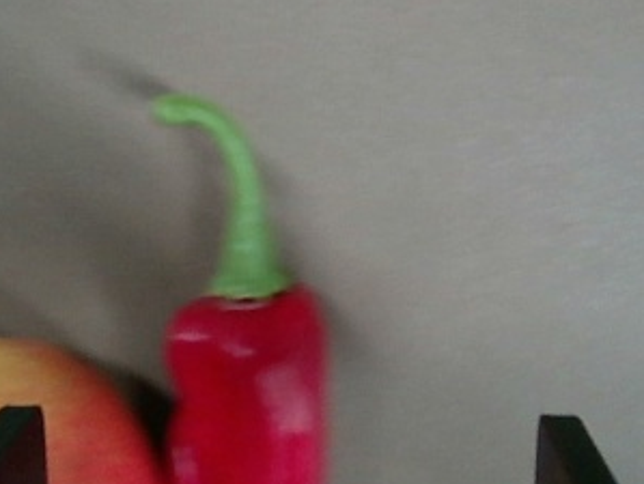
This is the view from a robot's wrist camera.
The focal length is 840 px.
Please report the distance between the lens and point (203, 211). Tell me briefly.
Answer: Depth: 21.0 centimeters.
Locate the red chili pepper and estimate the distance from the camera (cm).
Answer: (240, 461), 18.2 centimeters
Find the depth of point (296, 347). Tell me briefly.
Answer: Roughly 18.4 centimeters.
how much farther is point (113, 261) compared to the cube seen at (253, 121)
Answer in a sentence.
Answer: There isn't a cube in this view.
